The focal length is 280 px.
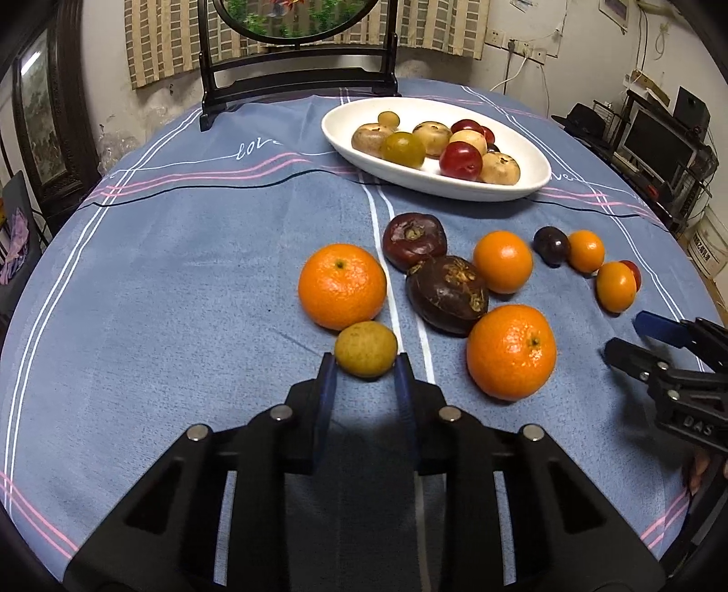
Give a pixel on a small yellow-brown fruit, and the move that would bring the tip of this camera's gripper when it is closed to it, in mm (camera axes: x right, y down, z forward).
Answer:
(365, 345), offset (1, -11, -15)

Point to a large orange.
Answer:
(341, 286)

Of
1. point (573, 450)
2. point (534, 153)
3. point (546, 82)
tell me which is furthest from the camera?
point (546, 82)

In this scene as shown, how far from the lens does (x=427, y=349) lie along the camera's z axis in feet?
0.46

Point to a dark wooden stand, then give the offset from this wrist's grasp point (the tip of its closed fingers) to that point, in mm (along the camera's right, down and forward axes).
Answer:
(296, 86), offset (-124, -409, 279)

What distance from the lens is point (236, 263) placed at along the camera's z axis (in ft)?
0.56

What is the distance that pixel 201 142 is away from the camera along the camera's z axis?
1.024 ft

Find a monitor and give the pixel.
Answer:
(655, 141)

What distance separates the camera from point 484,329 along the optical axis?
0.377 feet

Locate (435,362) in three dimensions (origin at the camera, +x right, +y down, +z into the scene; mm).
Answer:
(36, 37, 136)

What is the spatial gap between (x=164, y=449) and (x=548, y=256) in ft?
0.90

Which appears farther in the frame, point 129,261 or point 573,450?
point 129,261

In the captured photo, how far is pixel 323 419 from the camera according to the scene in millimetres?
85

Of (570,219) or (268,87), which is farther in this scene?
(268,87)

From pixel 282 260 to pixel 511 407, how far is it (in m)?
0.16

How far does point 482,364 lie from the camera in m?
0.11

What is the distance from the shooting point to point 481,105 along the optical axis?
43.8 cm

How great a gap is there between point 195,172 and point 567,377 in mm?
371

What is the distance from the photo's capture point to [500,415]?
0.12m

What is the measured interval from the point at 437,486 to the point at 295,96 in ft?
1.93

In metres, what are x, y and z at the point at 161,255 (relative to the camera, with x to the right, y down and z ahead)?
(-0.156, -0.025, 0.173)
